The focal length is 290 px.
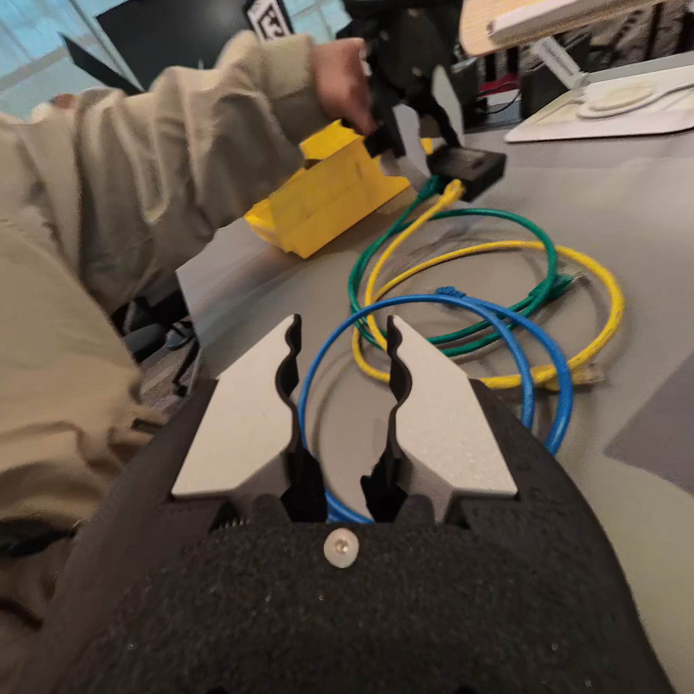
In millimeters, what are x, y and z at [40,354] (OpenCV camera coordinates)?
(-261, 7, 248)

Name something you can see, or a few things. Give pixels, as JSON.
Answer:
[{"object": "limp blue cord", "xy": [413, 300]}]

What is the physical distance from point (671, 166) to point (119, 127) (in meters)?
0.522

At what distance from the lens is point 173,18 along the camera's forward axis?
2.679 meters

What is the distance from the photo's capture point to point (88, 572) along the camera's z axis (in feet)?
0.164

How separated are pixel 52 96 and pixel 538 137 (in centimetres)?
546.6

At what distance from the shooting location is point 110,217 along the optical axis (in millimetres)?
308

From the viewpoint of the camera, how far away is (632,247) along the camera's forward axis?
0.224 m

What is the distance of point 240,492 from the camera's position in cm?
6.3

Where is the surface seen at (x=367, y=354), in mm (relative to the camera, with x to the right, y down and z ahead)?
(19, 7, 263)

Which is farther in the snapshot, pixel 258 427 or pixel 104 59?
pixel 104 59

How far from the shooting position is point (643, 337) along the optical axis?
0.584 ft

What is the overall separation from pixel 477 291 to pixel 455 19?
1.476 m

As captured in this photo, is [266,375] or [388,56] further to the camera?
[388,56]

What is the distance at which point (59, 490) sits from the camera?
0.721 ft

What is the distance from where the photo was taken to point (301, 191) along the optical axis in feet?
1.260

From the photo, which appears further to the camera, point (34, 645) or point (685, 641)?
point (34, 645)

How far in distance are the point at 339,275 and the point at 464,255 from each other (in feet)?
0.492
